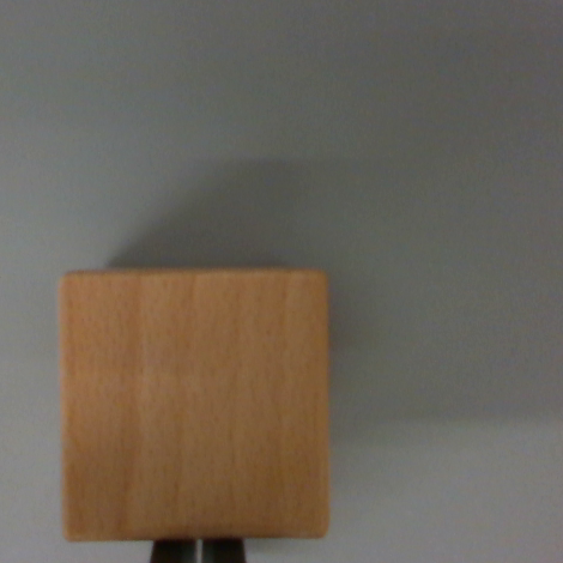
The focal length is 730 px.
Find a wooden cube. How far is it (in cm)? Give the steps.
Pixel: (194, 419)
Edge pixels: (192, 270), (197, 537)
Size in pixels = √((197 - 192)² + (537 - 270)²) = 267 px
True size ≈ 4.4 cm
Distance = focal length · true size / size in pixels = 730 · 4.4 / 267 = 12.0 cm
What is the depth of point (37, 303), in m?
0.162
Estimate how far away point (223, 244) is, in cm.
16.1
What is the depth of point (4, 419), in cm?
16.3
